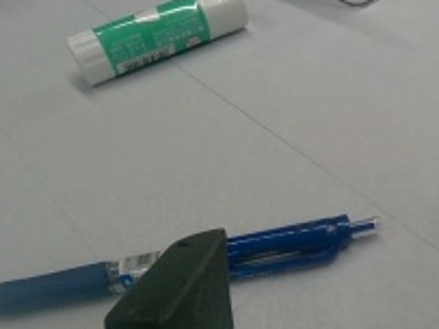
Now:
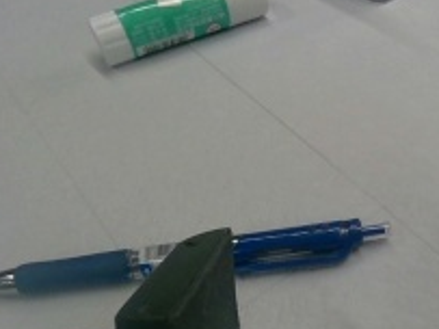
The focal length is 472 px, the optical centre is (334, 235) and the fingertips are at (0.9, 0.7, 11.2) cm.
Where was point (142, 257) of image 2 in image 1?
[121, 268]
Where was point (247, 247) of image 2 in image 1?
[235, 250]
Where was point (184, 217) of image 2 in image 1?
[167, 227]
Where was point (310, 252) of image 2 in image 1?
[298, 252]
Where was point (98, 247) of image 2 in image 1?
[78, 261]
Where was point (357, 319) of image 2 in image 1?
[351, 318]
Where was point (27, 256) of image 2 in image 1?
[5, 275]
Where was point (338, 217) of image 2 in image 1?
[325, 215]
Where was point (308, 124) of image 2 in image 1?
[292, 127]
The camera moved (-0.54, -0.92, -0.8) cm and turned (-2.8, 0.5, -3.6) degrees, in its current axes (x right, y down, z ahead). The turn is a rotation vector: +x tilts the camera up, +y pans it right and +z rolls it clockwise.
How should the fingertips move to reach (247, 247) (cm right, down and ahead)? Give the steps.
Same point in image 1: (235, 250)
Lens distortion: small
Without the rotation = (235, 250) rotated by (2.8, -0.5, 3.6) degrees = (231, 221)
Disparity in y = 221 - 247 = -26 px
Pixels from centre = 221 - 235 = -14 px
Depth = (focal length · move down - pixels from centre · move ahead) / disparity = (472 · (-0.92) - (-14) · (-0.8)) / (-26) = (-434.24 - 11.2) / (-26) = -445.44 / (-26) = 17.1 cm
Right of the camera = (x - centre x) · depth / focal length = (247 - 334) · 17.1 / 472 = -3.2 cm
Down from the camera = (y - centre y) · depth / focal length = (247 - 235) · 17.1 / 472 = 0.4 cm
Offset = (right, down, depth) - fingertips = (-3.2, 0.4, 17.1) - (0.9, 0.7, 11.2) = (-4.1, -0.3, 5.9) cm
Between the fingers? no
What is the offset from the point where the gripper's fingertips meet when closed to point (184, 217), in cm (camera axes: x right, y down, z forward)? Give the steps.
Same point in image 1: (167, 227)
Lens distortion: small
Without the rotation = (167, 227) rotated by (2.8, -0.5, 3.6) degrees = (163, 193)
Disparity in y = 193 - 217 = -24 px
Pixels from centre = 193 - 235 = -42 px
Depth = (focal length · move down - pixels from centre · move ahead) / disparity = (472 · (-0.92) - (-42) · (-0.8)) / (-24) = (-434.24 - 33.6) / (-24) = -467.84 / (-24) = 19.5 cm
Right of the camera = (x - centre x) · depth / focal length = (184 - 334) · 19.5 / 472 = -6.2 cm
Down from the camera = (y - centre y) · depth / focal length = (217 - 235) · 19.5 / 472 = -0.7 cm
Offset = (right, down, depth) - fingertips = (-6.2, -0.7, 19.5) - (0.9, 0.7, 11.2) = (-7.1, -1.4, 8.3) cm
Between the fingers? no
